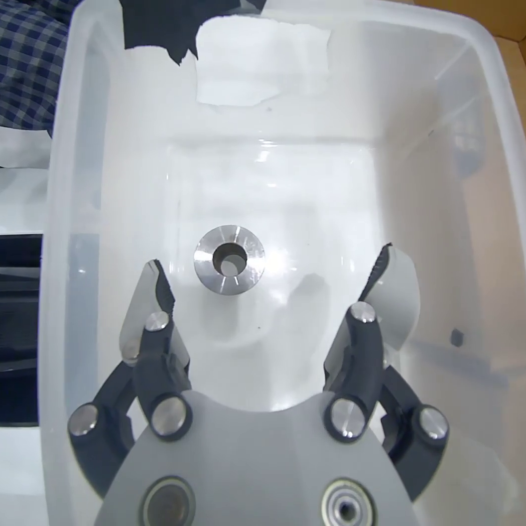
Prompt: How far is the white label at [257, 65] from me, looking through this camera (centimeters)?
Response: 12.5 centimeters

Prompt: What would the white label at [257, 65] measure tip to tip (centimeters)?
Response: 7.0 centimeters

